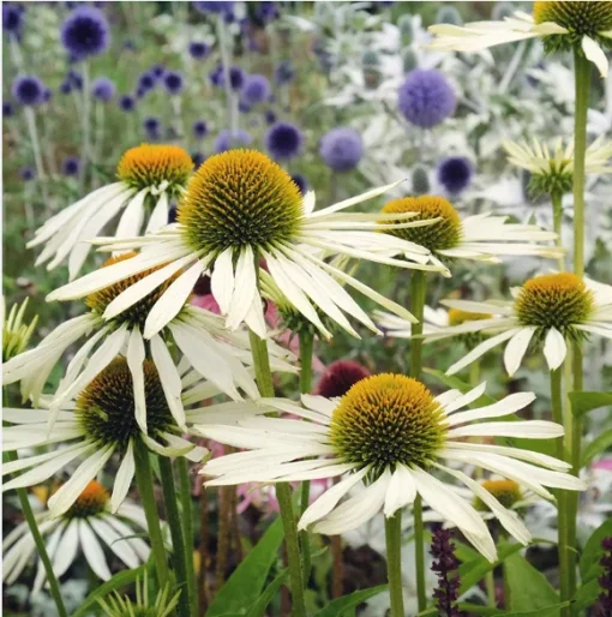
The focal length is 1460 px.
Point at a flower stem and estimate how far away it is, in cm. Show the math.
Pixel: (415, 373)
Opposite edges: (415, 270), (420, 611)
Size in the image = sqrt((420 - 415)^2 + (611 - 270)^2) = 341 px
True size ≈ 11.6 cm
Distance = focal length * true size / size in the image = 1460 * 11.6 / 341 = 49.7 cm
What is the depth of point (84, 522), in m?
0.577
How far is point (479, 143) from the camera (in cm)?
103.5
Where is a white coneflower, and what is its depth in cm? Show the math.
Pixel: (250, 233)
Opposite edges: (48, 298), (430, 222)
Size in the image = sqrt((430 - 48)^2 + (298 - 222)^2) = 389 px
True size ≈ 11.7 cm
Distance = focal length * true size / size in the image = 1460 * 11.7 / 389 = 43.9 cm
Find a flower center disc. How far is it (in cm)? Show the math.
Pixel: (240, 203)
Opposite edges: (179, 211), (300, 196)
Size in the image = sqrt((300 - 179)^2 + (211 - 196)^2) = 122 px
True size ≈ 3.7 cm
Distance = focal length * true size / size in the image = 1460 * 3.7 / 122 = 44.3 cm
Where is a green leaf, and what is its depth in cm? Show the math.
Pixel: (249, 576)
Opposite edges: (221, 616), (281, 521)
Size in the image = sqrt((281 - 221)^2 + (616 - 521)^2) = 112 px
True size ≈ 3.9 cm
Distance = focal length * true size / size in the image = 1460 * 3.9 / 112 = 50.8 cm
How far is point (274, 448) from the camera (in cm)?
40.4
